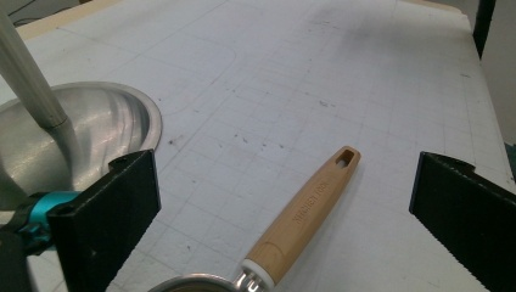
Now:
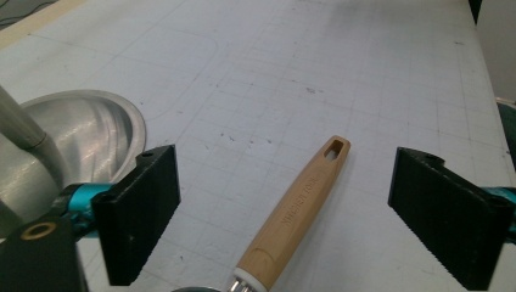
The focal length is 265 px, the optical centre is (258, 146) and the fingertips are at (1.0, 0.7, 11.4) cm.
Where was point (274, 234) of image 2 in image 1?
[285, 230]
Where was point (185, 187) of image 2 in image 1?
[197, 181]
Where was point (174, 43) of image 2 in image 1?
[195, 48]
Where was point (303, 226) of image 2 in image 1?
[313, 226]
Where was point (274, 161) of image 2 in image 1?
[285, 164]
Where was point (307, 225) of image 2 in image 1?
[316, 226]
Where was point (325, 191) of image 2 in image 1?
[335, 196]
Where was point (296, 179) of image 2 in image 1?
[307, 182]
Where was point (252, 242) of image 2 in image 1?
[262, 236]
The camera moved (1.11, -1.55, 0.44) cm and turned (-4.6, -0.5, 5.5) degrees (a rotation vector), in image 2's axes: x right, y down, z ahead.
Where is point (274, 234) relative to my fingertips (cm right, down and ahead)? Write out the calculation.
Same point in image 1: (285, 230)
Lens distortion: small
Corrected for the turn = (285, 230) rotated by (4.6, 0.5, -5.5) degrees = (293, 204)
Shift in y = 204 - 234 = -30 px
Pixels from centre = 204 - 146 = 58 px
Depth = (focal length * move down - pixels from centre * move ahead) / shift = (265 * (-1.55) - 58 * 0.44) / (-30) = (-410.75 - 25.52) / (-30) = -436.27 / (-30) = 14.5 cm
Right of the camera = (x - centre x) * depth / focal length = (274 - 258) * 14.5 / 265 = 0.9 cm
Down from the camera = (y - centre y) * depth / focal length = (234 - 146) * 14.5 / 265 = 4.8 cm
From the fingertips = (right, down, depth) - fingertips = (0.9, 4.8, 14.5) - (1.0, 0.7, 11.4) = (-0.1, 4.1, 3.1) cm
Between the fingers? no
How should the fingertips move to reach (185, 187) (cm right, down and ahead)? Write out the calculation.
Same point in image 1: (197, 181)
Lens distortion: small
Corrected for the turn = (197, 181) rotated by (4.6, 0.5, -5.5) degrees = (202, 165)
Shift in y = 165 - 187 = -22 px
Pixels from centre = 165 - 146 = 19 px
Depth = (focal length * move down - pixels from centre * move ahead) / shift = (265 * (-1.55) - 19 * 0.44) / (-22) = (-410.75 - 8.36) / (-22) = -419.11 / (-22) = 19.1 cm
Right of the camera = (x - centre x) * depth / focal length = (185 - 258) * 19.1 / 265 = -5.3 cm
Down from the camera = (y - centre y) * depth / focal length = (187 - 146) * 19.1 / 265 = 3.0 cm
From the fingertips = (right, down, depth) - fingertips = (-5.3, 3.0, 19.1) - (1.0, 0.7, 11.4) = (-6.3, 2.3, 7.7) cm
Between the fingers? no
